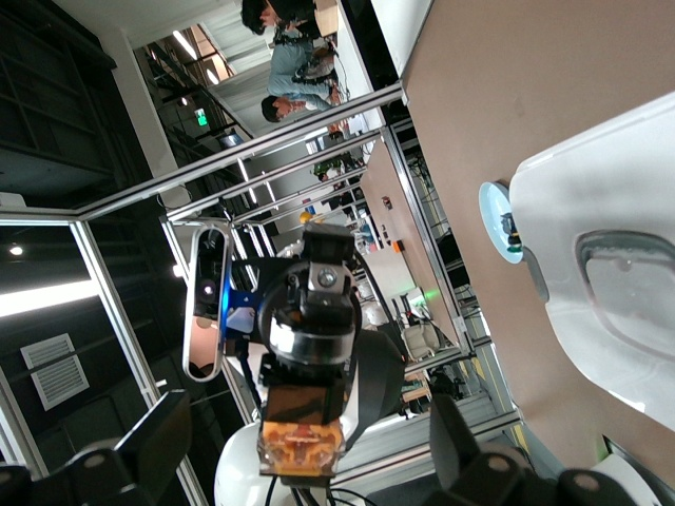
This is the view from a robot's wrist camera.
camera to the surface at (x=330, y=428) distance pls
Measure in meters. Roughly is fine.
0.16m
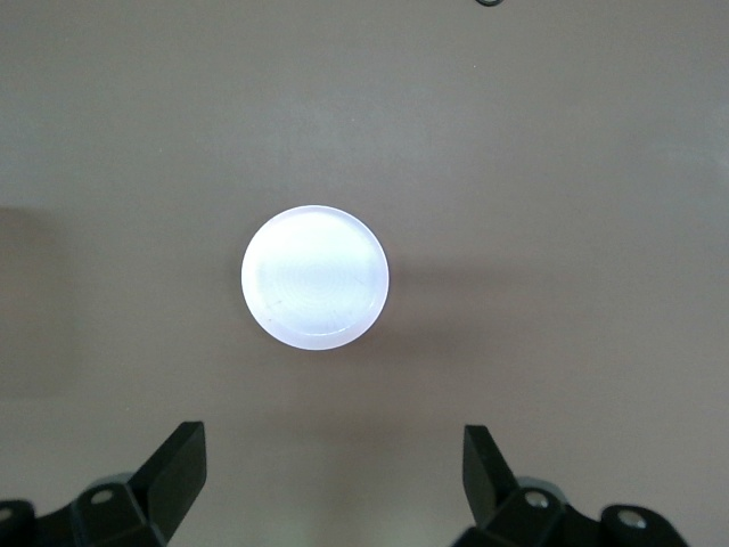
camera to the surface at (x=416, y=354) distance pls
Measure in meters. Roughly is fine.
0.59m
